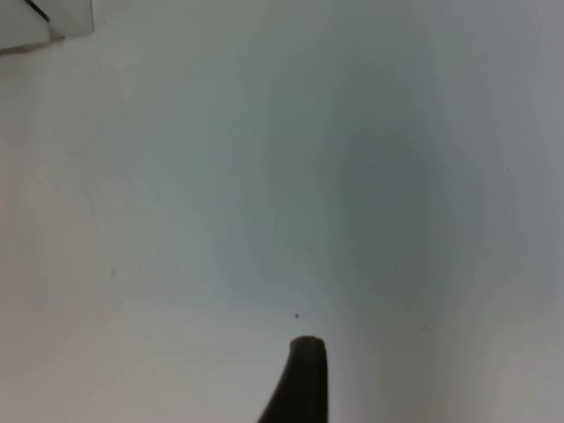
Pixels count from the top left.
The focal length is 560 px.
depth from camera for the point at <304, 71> Approximately 348 mm.
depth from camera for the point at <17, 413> Approximately 335 mm.
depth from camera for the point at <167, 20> Approximately 360 mm.
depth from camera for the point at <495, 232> Approximately 324 mm.
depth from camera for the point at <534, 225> Approximately 322 mm.
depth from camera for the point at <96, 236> Approximately 346 mm.
